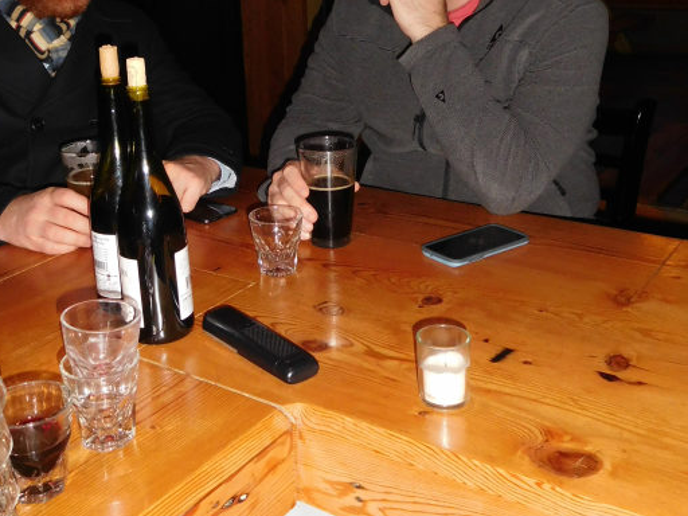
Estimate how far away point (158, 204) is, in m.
1.199
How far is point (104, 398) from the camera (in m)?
0.979
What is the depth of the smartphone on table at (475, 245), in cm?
145.1
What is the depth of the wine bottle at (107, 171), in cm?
133.7
